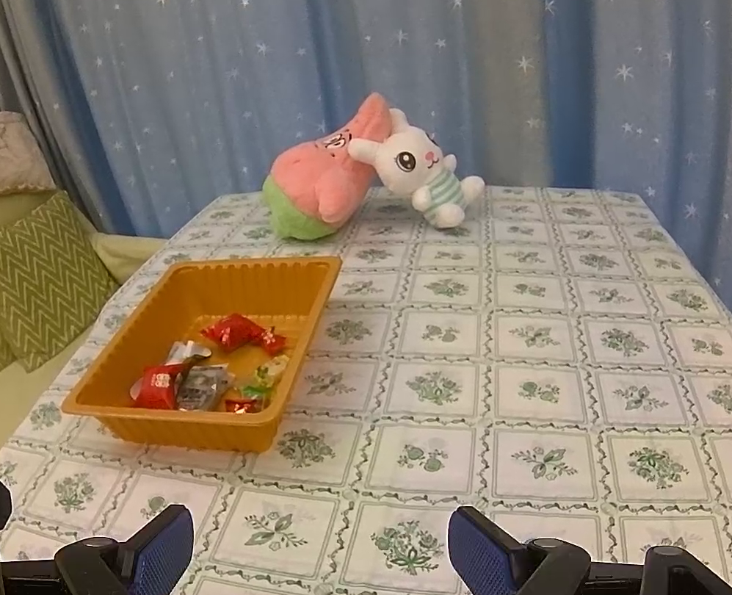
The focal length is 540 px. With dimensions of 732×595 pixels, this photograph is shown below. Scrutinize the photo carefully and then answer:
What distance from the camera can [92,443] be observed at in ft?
1.573

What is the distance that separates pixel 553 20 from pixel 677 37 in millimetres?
221

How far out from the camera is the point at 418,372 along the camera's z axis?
532 mm

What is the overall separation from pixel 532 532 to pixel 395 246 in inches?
18.94

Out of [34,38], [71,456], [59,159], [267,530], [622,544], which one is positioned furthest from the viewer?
[59,159]

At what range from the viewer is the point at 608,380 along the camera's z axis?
1.628ft

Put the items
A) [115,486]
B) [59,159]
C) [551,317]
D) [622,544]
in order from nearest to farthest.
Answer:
[622,544], [115,486], [551,317], [59,159]

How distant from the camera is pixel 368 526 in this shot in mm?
382

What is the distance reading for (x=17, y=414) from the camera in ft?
3.443

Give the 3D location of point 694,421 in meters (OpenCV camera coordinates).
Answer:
(0.305, 0.101, 0.433)

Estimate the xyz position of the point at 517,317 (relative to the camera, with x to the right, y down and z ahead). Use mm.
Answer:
(167, 19, 591)

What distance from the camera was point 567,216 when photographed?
2.718 feet

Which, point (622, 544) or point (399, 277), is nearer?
point (622, 544)

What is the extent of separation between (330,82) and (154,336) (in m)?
0.780

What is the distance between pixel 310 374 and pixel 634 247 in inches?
19.43

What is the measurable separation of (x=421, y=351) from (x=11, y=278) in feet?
3.753

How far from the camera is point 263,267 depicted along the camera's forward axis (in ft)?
2.059

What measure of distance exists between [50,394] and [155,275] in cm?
26.6

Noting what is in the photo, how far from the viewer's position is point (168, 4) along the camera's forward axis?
110.5cm

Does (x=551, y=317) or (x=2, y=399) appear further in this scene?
(x=2, y=399)

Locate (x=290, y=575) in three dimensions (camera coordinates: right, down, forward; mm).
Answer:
(-52, 194, 349)

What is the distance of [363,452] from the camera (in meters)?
0.447

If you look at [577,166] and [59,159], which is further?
[59,159]
